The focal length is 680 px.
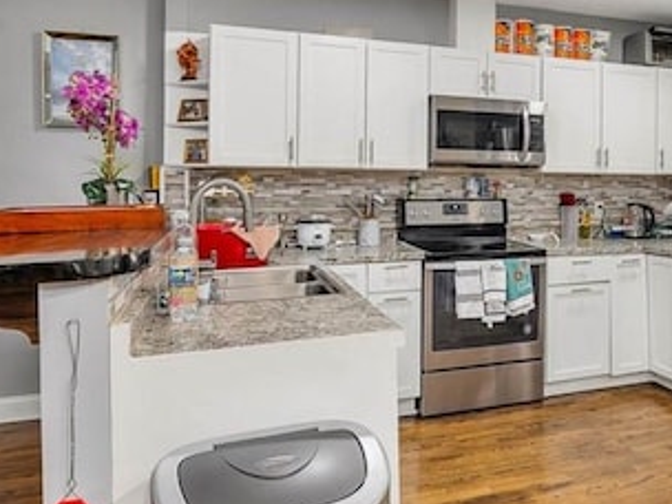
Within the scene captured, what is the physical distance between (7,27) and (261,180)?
147cm

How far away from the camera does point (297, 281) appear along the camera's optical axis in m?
2.63

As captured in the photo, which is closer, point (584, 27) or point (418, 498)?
point (418, 498)

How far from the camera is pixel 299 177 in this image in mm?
4165

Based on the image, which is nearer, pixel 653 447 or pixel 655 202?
pixel 653 447

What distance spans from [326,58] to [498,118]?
1.06m

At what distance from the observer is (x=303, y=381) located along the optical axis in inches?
60.9

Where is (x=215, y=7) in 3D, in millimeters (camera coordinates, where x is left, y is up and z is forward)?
(645, 1385, 4046)

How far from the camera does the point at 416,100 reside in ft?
13.0

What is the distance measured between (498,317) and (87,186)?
2.17 meters

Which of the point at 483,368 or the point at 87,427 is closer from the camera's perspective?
the point at 87,427

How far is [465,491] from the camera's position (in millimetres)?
2758

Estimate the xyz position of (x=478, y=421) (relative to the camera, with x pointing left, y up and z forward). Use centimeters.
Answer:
(-78, -92, 361)

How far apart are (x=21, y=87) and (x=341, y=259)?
1931mm

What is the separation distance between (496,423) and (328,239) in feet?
4.53

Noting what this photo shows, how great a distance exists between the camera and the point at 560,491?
268 centimetres

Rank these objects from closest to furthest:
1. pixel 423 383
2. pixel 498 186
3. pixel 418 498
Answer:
1. pixel 418 498
2. pixel 423 383
3. pixel 498 186

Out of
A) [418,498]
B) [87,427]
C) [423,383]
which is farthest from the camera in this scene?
[423,383]

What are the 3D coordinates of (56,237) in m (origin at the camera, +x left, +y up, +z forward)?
(0.60, 0.03, 1.68)

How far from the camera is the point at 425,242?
13.7ft

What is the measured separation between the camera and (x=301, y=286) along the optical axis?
8.28 feet

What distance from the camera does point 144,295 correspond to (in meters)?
2.02

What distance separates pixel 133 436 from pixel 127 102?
2925 millimetres
